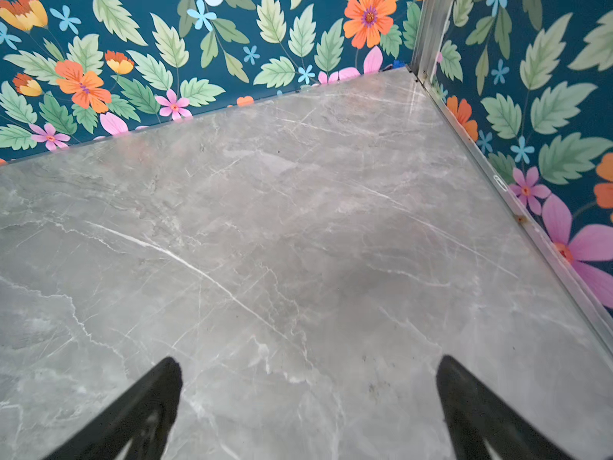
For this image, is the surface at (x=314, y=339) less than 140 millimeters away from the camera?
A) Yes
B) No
B) No
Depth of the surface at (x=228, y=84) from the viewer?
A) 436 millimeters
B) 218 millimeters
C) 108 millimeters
A) 436 millimeters
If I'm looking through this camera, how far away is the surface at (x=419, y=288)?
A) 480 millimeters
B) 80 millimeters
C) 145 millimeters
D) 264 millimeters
D) 264 millimeters
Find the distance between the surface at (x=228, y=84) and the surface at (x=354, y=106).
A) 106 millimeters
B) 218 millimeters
B) 218 millimeters
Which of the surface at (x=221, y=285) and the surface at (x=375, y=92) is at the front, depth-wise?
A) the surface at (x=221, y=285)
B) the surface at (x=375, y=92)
A) the surface at (x=221, y=285)
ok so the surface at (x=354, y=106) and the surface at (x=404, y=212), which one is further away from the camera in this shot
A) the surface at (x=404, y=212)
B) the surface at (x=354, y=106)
B) the surface at (x=354, y=106)
